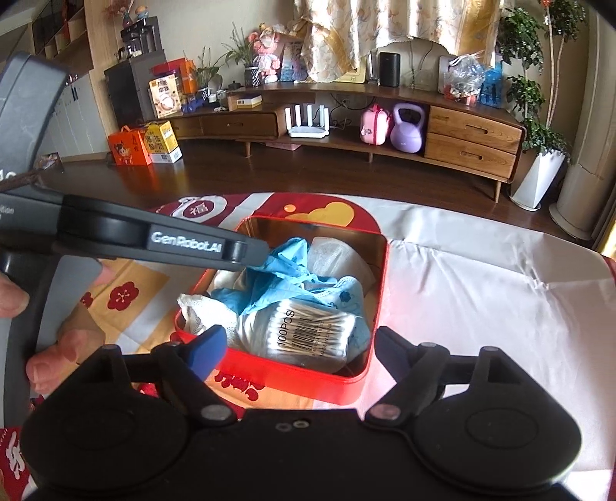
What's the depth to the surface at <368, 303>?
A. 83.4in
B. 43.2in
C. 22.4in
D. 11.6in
D
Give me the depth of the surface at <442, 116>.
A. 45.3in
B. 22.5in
A
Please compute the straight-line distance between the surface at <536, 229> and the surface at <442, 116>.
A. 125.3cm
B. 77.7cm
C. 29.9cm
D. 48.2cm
B
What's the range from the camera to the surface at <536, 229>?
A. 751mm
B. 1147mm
B
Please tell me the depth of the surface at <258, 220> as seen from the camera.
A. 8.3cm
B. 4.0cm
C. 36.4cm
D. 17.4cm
C
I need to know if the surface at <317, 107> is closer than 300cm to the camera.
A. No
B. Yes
B
